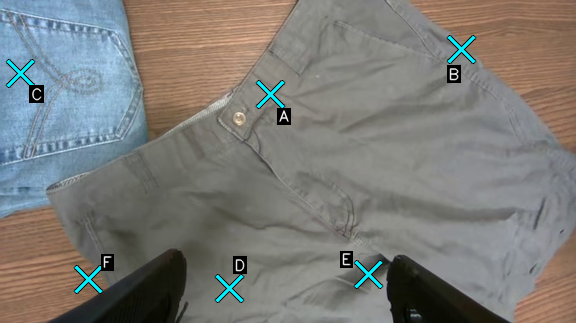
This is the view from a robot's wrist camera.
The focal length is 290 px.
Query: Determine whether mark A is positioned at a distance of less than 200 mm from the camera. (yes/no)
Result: no
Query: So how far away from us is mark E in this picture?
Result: Maybe 384 mm.
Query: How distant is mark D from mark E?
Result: ~179 mm
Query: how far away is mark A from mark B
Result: About 271 mm, straight-line.
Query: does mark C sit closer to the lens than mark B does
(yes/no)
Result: yes
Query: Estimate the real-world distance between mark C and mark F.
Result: Approximately 222 mm.
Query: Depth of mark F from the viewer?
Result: About 324 mm.
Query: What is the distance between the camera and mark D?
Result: It's 352 mm away.
